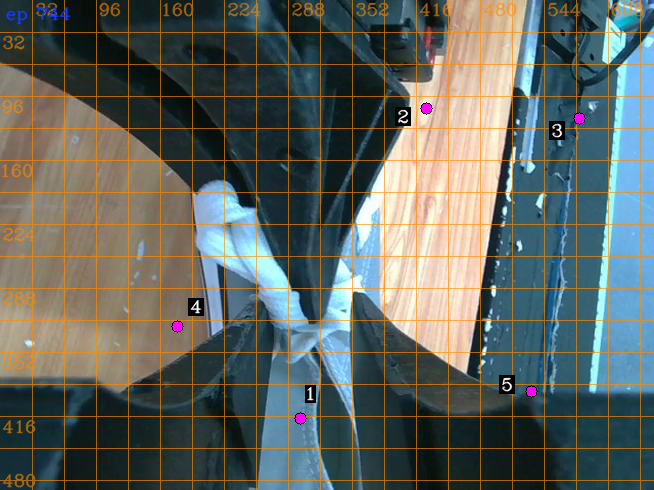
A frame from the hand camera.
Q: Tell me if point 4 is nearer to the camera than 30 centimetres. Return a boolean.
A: true
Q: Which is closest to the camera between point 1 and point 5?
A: point 1
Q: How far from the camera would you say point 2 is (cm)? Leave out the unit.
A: 28.7
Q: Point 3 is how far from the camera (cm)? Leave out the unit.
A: 36.6
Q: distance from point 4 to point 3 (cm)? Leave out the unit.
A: 35.2
